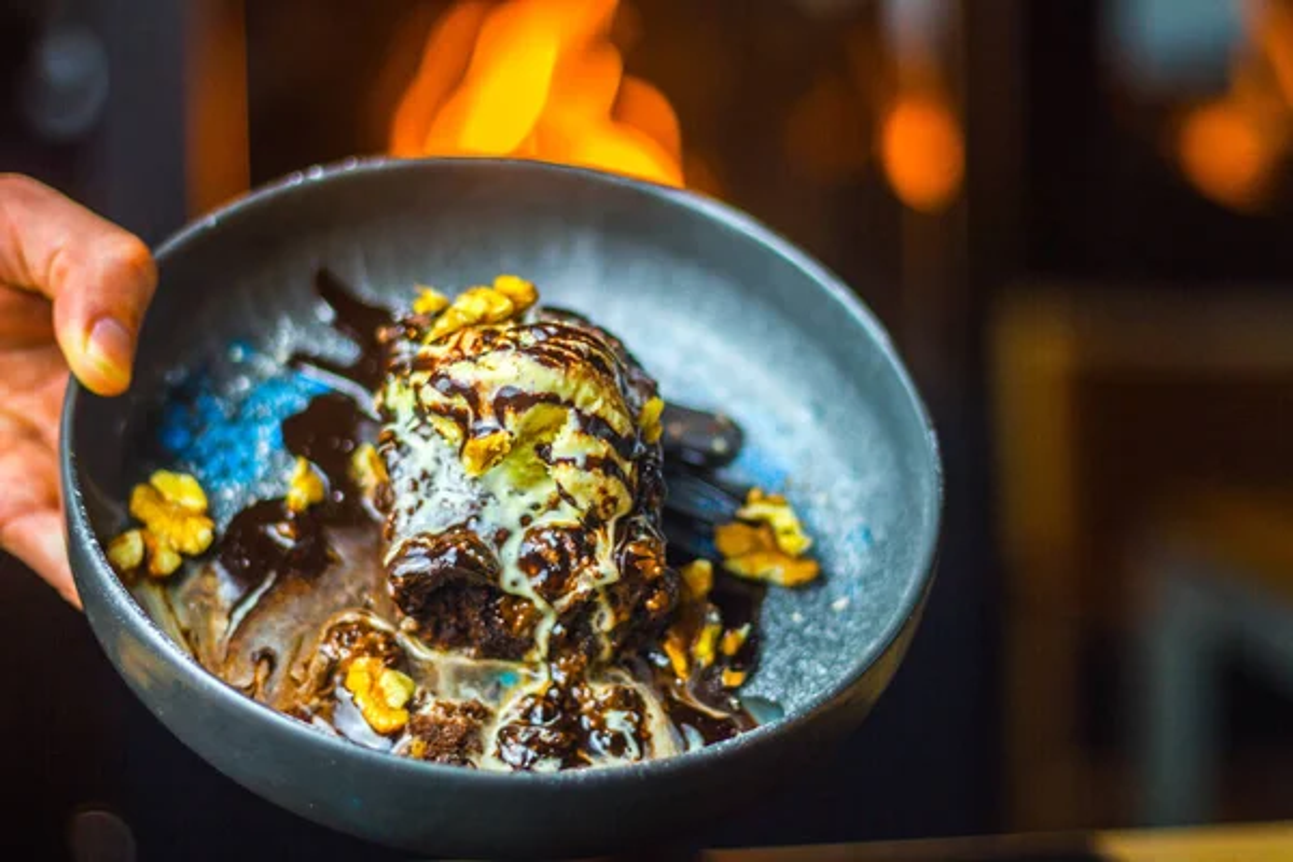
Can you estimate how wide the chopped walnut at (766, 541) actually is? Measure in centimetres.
approx. 2.2 cm
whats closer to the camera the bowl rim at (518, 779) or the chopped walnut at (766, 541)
the bowl rim
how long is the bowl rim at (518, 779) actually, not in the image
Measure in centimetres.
approx. 20.0 cm
